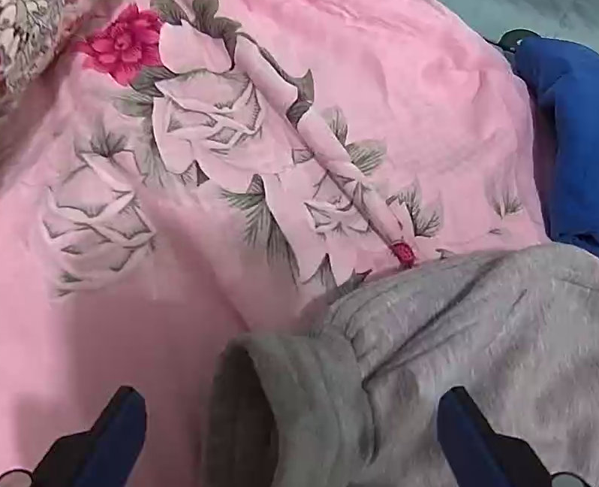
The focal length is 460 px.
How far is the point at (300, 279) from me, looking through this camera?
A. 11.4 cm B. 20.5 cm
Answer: B.
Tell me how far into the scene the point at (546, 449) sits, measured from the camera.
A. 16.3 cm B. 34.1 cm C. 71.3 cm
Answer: A.
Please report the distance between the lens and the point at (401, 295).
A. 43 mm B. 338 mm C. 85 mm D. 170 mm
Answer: D.
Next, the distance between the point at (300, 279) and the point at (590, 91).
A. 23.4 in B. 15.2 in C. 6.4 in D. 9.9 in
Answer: D.
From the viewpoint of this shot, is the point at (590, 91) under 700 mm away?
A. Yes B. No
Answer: A.
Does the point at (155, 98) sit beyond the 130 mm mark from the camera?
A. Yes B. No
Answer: A.
